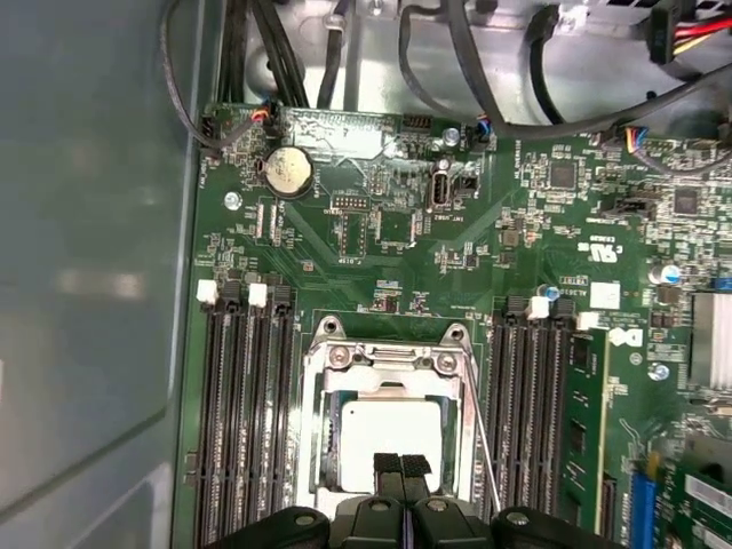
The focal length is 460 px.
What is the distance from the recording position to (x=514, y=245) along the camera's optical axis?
0.655 ft

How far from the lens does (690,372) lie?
0.203 metres

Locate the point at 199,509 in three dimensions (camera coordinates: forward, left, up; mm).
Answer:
(193, 71, -98)

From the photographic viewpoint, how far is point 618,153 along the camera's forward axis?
0.205 m

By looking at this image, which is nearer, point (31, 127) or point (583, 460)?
point (31, 127)

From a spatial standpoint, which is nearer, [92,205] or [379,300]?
[92,205]

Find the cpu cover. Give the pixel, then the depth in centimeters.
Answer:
[388,364], 19.4 centimeters

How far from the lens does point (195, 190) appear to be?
0.200m

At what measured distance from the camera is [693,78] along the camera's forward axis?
0.191m

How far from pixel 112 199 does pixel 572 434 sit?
0.633 ft

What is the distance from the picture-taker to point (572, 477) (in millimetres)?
185

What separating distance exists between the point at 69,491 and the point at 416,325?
135 millimetres

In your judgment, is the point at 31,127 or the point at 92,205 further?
the point at 92,205

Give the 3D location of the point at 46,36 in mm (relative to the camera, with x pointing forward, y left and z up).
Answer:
(106, 75, 58)

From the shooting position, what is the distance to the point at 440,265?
201 millimetres

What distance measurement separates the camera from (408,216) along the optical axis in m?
0.201

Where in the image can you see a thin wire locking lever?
(485, 447)

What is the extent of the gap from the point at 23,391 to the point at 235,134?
0.391ft

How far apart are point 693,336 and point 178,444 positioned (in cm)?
23.3

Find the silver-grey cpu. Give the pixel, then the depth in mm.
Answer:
(383,431), 190 mm
